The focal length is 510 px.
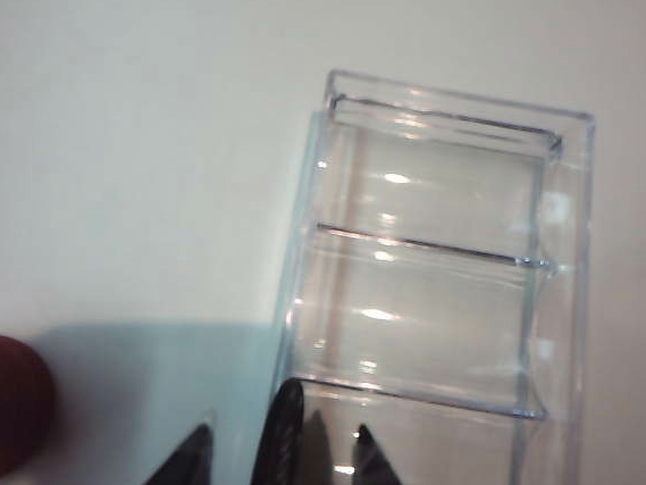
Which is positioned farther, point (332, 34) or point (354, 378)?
point (332, 34)

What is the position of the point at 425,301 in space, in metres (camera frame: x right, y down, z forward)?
(0.031, 0.018, 0.154)

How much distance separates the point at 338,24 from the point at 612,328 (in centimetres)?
13.0

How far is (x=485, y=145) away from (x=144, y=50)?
114mm

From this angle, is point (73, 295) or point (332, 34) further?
point (332, 34)

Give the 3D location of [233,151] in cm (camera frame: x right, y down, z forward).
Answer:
(-2.8, -2.8, 16.2)

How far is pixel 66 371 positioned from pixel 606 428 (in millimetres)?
155

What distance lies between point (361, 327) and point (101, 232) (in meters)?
0.082

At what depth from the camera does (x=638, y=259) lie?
0.526 ft

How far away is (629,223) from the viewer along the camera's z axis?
163 millimetres

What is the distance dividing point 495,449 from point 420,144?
0.307ft

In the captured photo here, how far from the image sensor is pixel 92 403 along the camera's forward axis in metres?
0.144

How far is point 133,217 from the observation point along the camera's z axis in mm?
156

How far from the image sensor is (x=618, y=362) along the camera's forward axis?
0.504ft

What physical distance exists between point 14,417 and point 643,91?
0.209 metres

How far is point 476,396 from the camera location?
0.149 metres

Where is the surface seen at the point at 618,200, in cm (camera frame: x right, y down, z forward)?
(9.4, -1.3, 16.4)

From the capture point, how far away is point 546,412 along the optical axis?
0.149m

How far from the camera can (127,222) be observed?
155 millimetres

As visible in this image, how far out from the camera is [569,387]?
151mm
